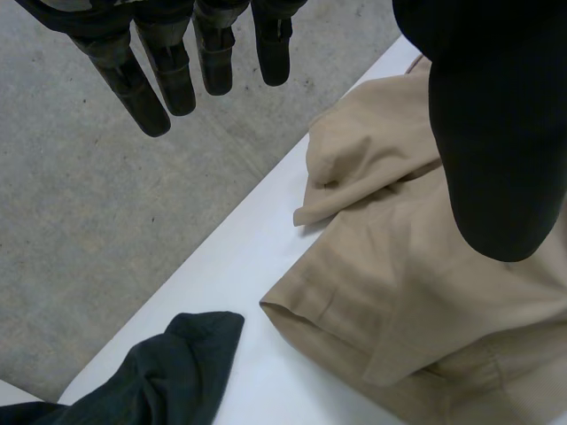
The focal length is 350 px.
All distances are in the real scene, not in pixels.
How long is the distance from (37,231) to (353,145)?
53.4 centimetres

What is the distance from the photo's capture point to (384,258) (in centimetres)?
29.6

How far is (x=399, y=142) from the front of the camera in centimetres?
36.2

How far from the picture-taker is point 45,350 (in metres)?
0.607

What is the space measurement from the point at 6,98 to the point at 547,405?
71.4 cm

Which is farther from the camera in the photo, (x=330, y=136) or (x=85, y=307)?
(x=85, y=307)

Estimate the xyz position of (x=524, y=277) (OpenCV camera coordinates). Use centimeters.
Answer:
(12.3, 3.2, 17.7)

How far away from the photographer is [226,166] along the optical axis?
0.689 m

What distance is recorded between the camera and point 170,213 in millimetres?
660

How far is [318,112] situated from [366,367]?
0.604 metres

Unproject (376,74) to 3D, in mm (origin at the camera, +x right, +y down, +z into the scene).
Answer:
(197, -299, 736)

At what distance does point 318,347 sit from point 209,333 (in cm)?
15.2

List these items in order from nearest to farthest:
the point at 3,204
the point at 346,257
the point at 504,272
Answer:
1. the point at 504,272
2. the point at 346,257
3. the point at 3,204

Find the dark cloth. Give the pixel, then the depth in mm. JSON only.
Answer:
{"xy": [168, 373], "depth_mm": 329}

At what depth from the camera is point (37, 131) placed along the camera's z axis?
55.2 cm

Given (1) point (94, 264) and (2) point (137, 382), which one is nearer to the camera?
(2) point (137, 382)

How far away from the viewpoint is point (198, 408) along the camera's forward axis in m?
0.308

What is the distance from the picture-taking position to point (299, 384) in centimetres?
28.0
